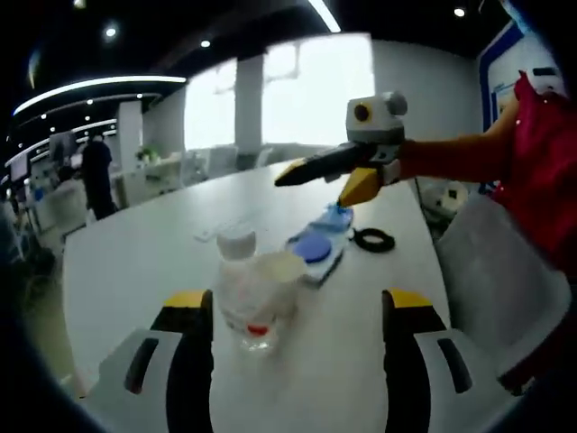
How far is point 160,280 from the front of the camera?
30.0 centimetres

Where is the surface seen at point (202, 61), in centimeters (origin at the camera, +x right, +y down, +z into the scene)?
(-208.8, -334.4, 288.9)

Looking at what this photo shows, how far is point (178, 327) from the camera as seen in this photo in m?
0.061

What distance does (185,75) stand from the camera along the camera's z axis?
3.158 meters

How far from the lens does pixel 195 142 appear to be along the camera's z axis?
3767 millimetres

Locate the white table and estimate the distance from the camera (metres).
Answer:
[135,261], 0.337 metres

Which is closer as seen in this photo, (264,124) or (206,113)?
(264,124)

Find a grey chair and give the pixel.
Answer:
(505, 261)

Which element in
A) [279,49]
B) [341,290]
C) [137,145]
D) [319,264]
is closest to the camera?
[341,290]

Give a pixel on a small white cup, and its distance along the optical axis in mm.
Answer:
[237, 244], 134 mm

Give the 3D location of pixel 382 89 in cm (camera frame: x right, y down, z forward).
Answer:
(113.3, -159.2, 193.7)

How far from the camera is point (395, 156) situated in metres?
0.177

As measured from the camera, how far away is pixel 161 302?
0.814 ft

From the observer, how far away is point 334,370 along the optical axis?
6.79 inches

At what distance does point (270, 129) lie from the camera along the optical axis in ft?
9.578

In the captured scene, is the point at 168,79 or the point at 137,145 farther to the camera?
the point at 137,145

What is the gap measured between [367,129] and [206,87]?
14.561ft

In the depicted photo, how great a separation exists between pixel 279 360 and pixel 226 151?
2742mm

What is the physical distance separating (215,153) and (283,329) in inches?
105.06

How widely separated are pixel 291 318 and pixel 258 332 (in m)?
0.113

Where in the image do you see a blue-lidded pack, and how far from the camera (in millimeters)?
(315, 247), 423 millimeters

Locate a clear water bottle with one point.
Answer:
(242,293)
